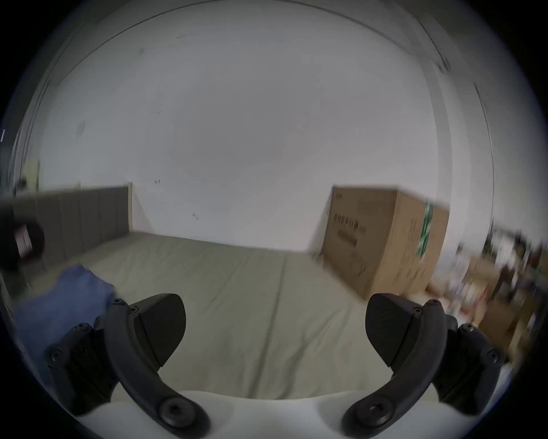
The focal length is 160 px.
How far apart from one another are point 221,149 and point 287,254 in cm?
81.4

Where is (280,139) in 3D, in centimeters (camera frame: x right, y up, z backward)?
(4.5, 52.7, -98.1)

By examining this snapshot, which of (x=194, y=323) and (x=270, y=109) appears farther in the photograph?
(x=270, y=109)

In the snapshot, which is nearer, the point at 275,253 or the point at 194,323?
the point at 194,323

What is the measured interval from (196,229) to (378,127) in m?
1.60

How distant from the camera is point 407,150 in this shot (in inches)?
41.55

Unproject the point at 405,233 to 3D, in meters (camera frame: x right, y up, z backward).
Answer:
(0.550, -0.055, -0.530)

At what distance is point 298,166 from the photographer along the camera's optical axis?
3.384 feet

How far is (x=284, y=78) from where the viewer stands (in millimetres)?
870

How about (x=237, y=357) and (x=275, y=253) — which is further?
(x=275, y=253)

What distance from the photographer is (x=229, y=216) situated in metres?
1.05

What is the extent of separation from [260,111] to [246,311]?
111.7 cm

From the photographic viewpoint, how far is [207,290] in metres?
0.55

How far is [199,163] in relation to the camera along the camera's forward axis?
96.3 cm

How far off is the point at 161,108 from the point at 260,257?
1306 millimetres

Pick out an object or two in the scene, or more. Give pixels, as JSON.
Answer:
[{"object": "shirt", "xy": [68, 296]}]

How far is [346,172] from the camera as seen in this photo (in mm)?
1064

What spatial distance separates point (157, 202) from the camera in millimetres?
977
